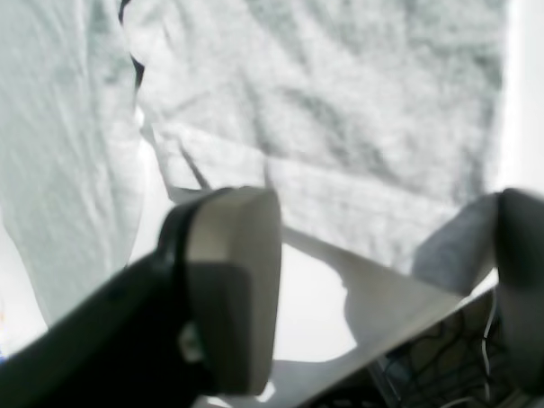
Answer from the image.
Query: Is the sleeve at x=450, y=255 less than 0.059 m from the camera? True or false?
Result: False
Query: Camera distance of the surface at x=307, y=13? In meters, please.
Result: ~0.161 m
Query: Which object, the surface at x=468, y=94 or the surface at x=248, y=61, has more distance to the camera?
Result: The surface at x=248, y=61
Query: Is the camera more than 0.073 m away from the surface at x=371, y=101? True or false?
Result: True
Query: I need to know which is nearer the camera, the surface at x=346, y=126 or the surface at x=432, y=95.
Result: The surface at x=432, y=95
